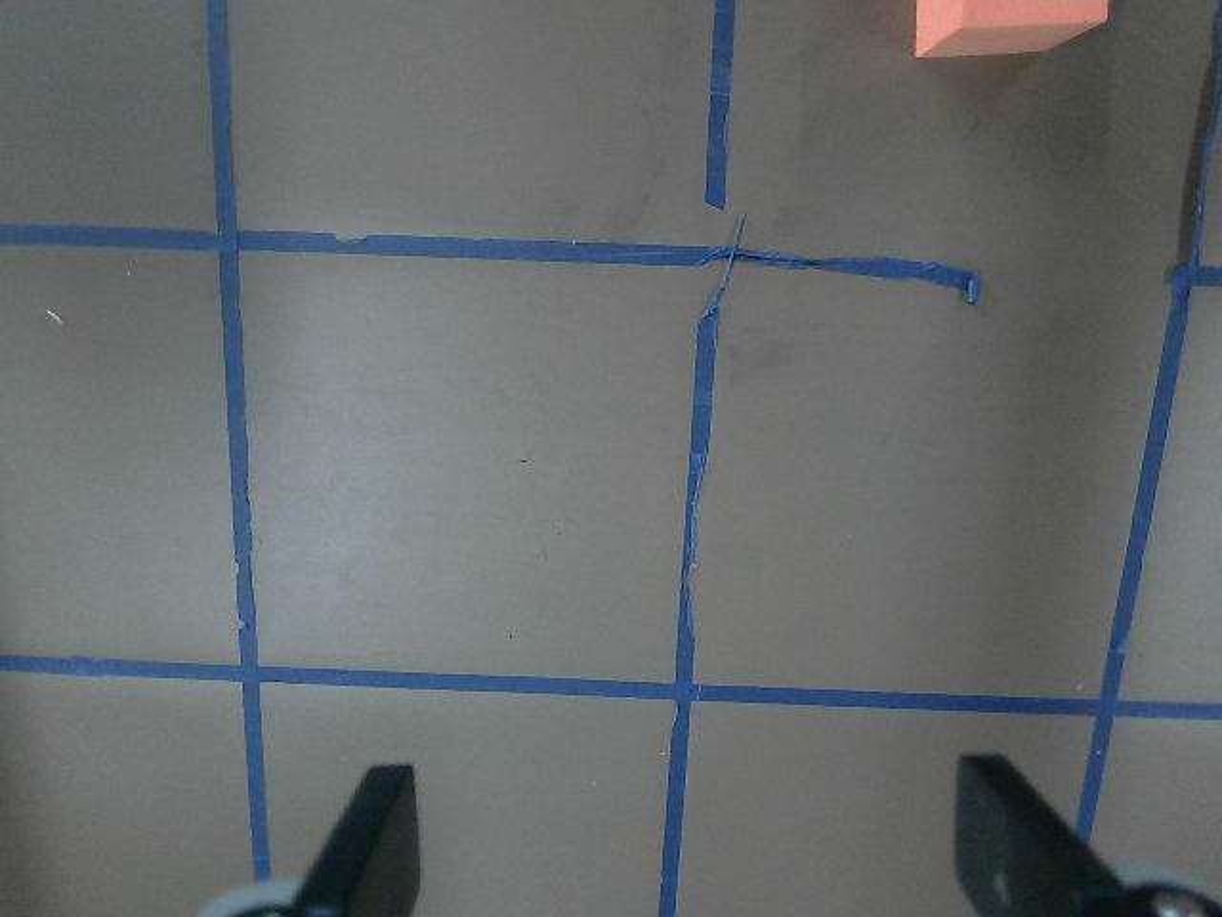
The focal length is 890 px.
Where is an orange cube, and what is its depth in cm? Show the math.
Location: (951, 37)
Edge pixels: (917, 28), (1091, 28)
Size in the image = 1091 - 917 = 174 px
Real size ≈ 7.3 cm
Depth = focal length × real size / size in the image = 890 × 7.3 / 174 = 37.3 cm
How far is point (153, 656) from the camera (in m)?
0.50
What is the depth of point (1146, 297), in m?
0.45
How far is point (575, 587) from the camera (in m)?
0.49
